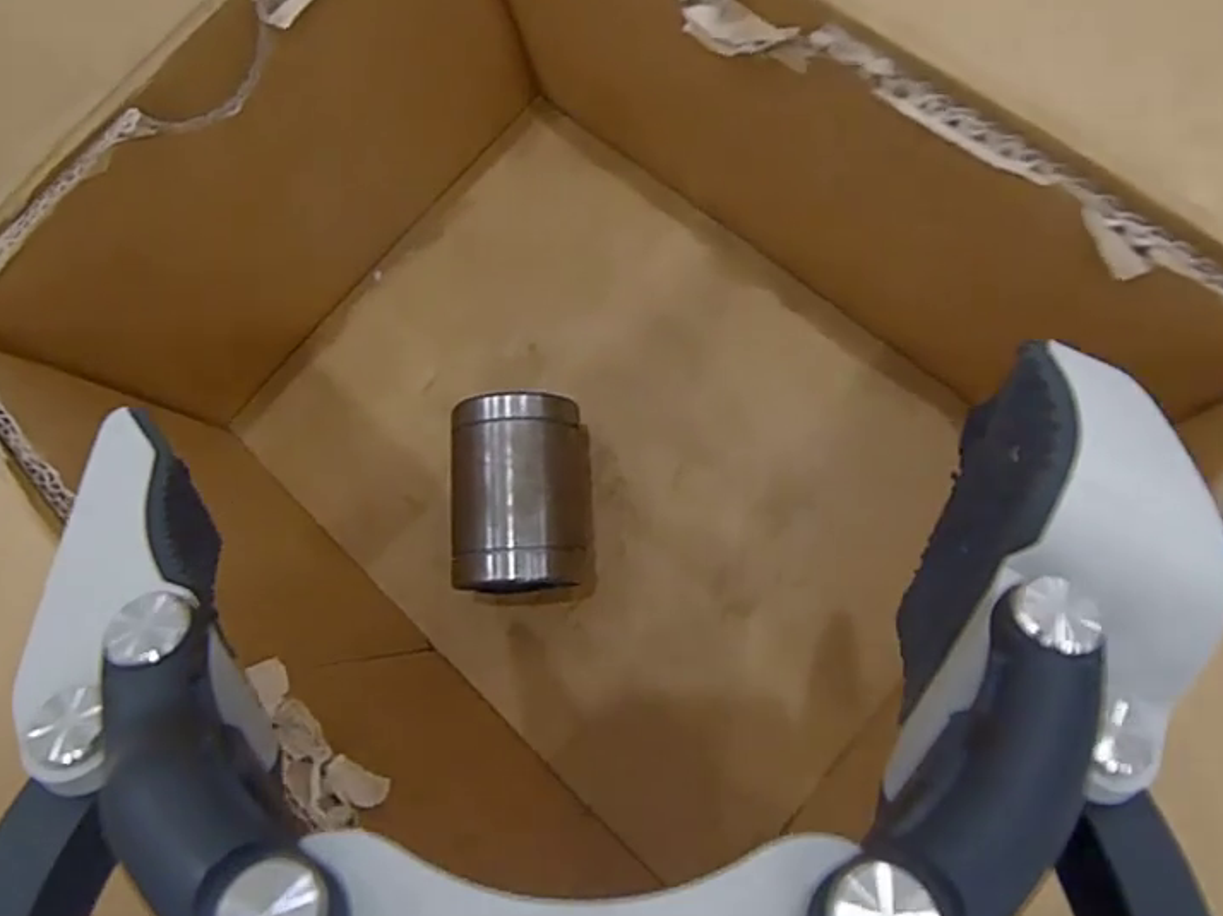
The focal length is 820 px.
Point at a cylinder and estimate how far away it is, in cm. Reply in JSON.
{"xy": [518, 490], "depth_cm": 29.5}
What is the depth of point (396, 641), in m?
0.30
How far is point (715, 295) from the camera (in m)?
0.36
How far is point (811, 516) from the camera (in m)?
0.32
